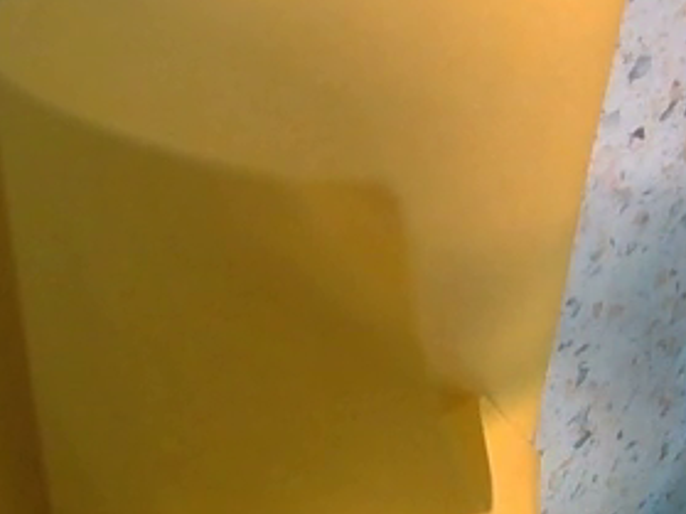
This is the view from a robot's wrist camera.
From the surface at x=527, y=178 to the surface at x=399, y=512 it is thirty-four millimetres.
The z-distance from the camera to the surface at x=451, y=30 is seventy-six millimetres.
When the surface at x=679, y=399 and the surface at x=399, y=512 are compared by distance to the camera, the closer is the surface at x=399, y=512.
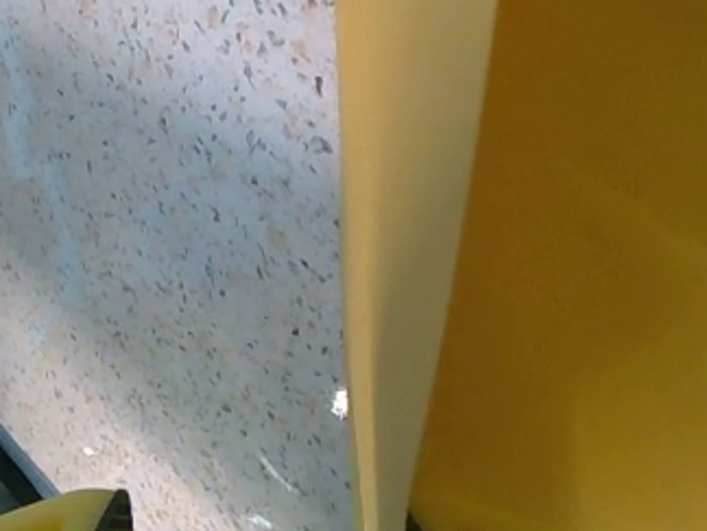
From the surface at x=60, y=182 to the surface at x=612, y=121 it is one hundred eighty-nine millimetres.
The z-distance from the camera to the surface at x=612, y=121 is one hundred eight millimetres.
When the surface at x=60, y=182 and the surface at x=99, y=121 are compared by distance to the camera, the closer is the surface at x=99, y=121.
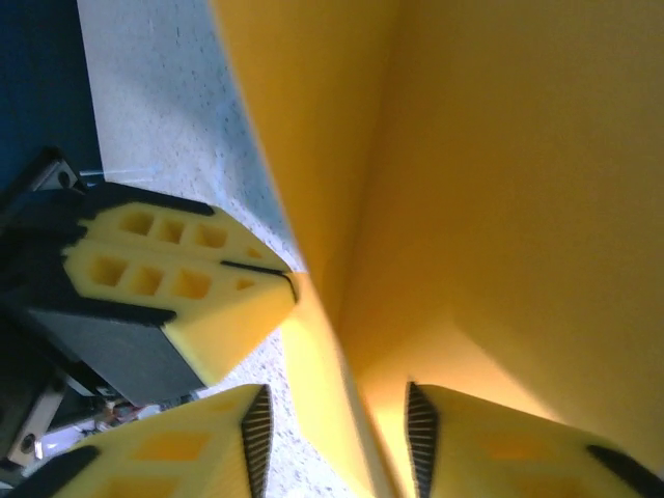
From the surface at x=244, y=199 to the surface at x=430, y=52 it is one hundred twenty-nine millimetres.
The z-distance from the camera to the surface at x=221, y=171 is two hundred twenty-three millimetres.
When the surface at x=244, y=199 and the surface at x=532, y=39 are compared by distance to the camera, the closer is the surface at x=532, y=39.
